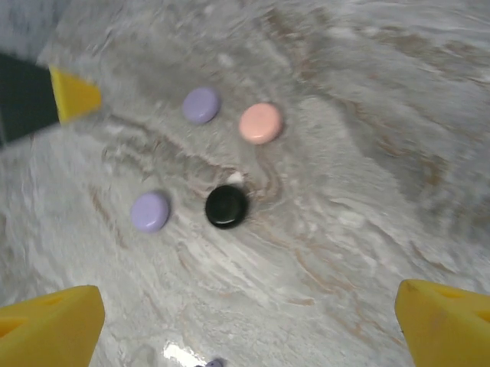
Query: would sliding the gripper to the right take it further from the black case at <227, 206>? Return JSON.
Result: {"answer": true}
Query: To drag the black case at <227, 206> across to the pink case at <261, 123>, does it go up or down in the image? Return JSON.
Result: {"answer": "up"}
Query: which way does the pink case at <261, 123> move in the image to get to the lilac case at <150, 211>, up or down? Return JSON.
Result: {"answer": "down"}
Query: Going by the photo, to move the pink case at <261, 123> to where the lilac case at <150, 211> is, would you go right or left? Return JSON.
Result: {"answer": "left"}
